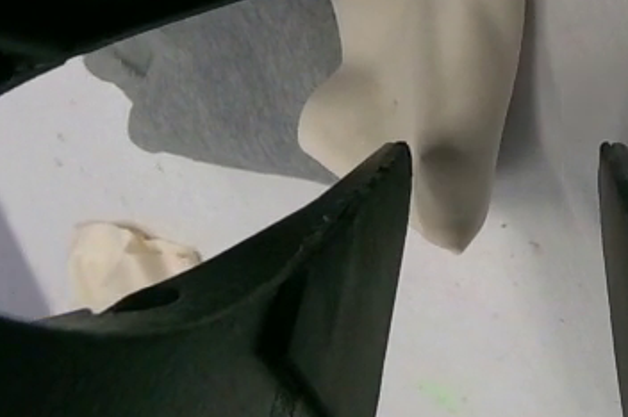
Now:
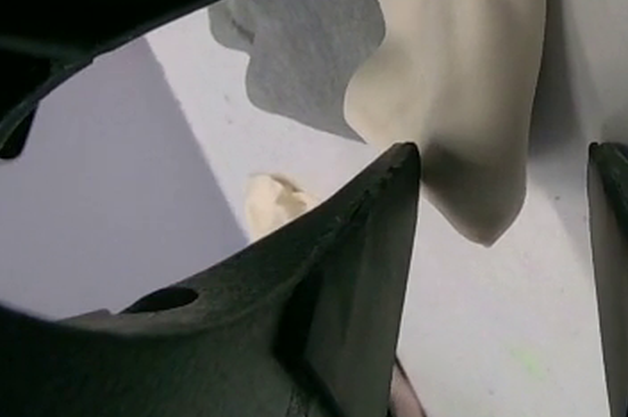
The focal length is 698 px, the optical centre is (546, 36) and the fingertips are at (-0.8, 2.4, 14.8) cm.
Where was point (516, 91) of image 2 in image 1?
[495, 110]
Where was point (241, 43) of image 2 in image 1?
[123, 77]
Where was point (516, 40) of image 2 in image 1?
[499, 64]
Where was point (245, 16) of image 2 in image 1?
[137, 49]
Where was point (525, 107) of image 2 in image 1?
[498, 128]
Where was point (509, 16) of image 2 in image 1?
[495, 43]
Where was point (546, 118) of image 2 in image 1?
[508, 146]
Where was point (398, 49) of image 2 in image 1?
[363, 72]
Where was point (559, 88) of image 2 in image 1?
[523, 119]
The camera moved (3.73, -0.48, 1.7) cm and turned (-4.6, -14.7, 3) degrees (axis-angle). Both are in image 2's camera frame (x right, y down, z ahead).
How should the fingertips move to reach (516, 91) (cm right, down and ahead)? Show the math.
In image 1: (495, 110)
Lens distortion: small
Corrected for the turn = (495, 110) rotated by (4.6, 14.7, -3) degrees = (678, 52)
Parallax in x = 678 - 516 = 162 px
Pixels from centre = 678 - 546 = 132 px
Depth = (focal length * move right - pixels from centre * move ahead) / parallax = (698 * 3.73 - 132 * 1.7) / 162 = (2603.54 - 224.4) / 162 = 2379.14 / 162 = 14.7 cm
Right of the camera = (x - centre x) * depth / focal length = (516 - 546) * 14.7 / 698 = -0.6 cm
Down from the camera = (y - centre y) * depth / focal length = (91 - 36) * 14.7 / 698 = 1.2 cm
From the fingertips = (right, down, depth) - fingertips = (-0.6, 1.2, 14.7) - (-0.8, 2.4, 14.8) = (0.2, -1.2, -0.1) cm
Would closing now pinch that exact spot? maybe
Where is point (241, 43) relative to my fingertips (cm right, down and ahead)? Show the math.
In image 1: (123, 77)
Lens distortion: small
Corrected for the turn = (123, 77) rotated by (4.6, 14.7, -3) degrees = (341, 35)
Parallax in x = 341 - 241 = 100 px
Pixels from centre = 341 - 546 = -205 px
Depth = (focal length * move right - pixels from centre * move ahead) / parallax = (698 * 3.73 - (-205) * 1.7) / 100 = (2603.54 - (-348.5)) / 100 = 2952.04 / 100 = 29.5 cm
Right of the camera = (x - centre x) * depth / focal length = (241 - 546) * 29.5 / 698 = -12.9 cm
Down from the camera = (y - centre y) * depth / focal length = (43 - 36) * 29.5 / 698 = 0.3 cm
From the fingertips = (right, down, depth) - fingertips = (-12.9, 0.3, 29.5) - (-0.8, 2.4, 14.8) = (-12.1, -2.1, 14.7) cm
Would closing now pinch that exact spot? no
